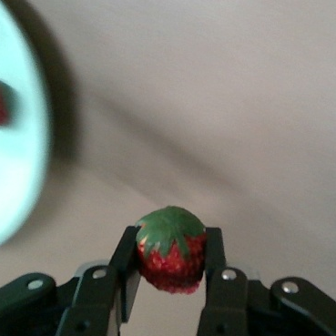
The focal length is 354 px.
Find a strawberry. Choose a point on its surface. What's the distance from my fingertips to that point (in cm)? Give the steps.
Where the fingertips would meet: pixel (172, 261), depth ≈ 16.4 cm
Strawberry: pixel (169, 255), depth ≈ 13.3 cm
Forward = object depth − fingertip depth = 13.3 − 16.4 = -3.1 cm
Right of the fingertips ≈ 0.1 cm
Down from the fingertips ≈ -1.4 cm
Total distance = √(forward² + right² + down²) = √((-3.1)² + 0.1² + (-1.4)²) = 3.4 cm
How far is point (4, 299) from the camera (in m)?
0.102
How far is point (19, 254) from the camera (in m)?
0.247
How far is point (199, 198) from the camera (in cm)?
21.1
